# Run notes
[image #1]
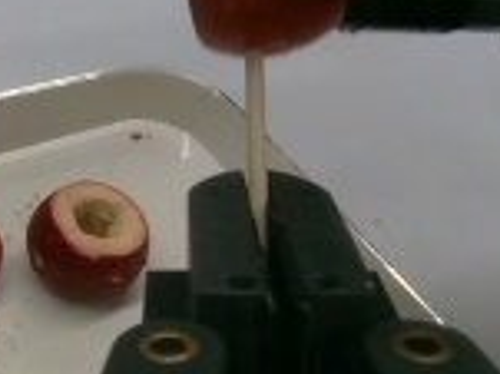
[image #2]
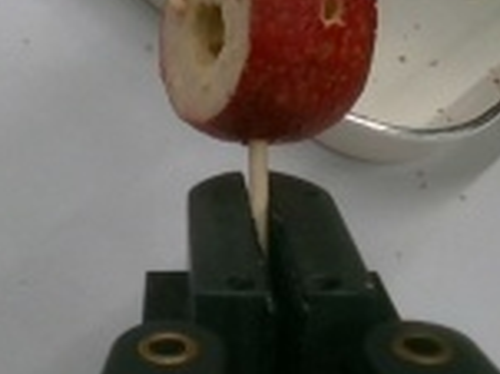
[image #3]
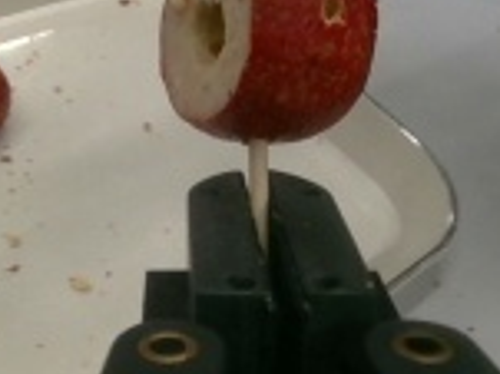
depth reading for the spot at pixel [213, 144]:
21 cm.
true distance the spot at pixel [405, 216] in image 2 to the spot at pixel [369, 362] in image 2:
10 cm.
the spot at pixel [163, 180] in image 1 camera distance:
23 cm.
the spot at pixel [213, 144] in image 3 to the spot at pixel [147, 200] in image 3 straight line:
3 cm.
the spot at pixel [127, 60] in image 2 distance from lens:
18 cm.
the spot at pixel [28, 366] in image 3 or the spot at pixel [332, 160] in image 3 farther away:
The spot at pixel [332, 160] in image 3.
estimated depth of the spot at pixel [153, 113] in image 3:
21 cm.
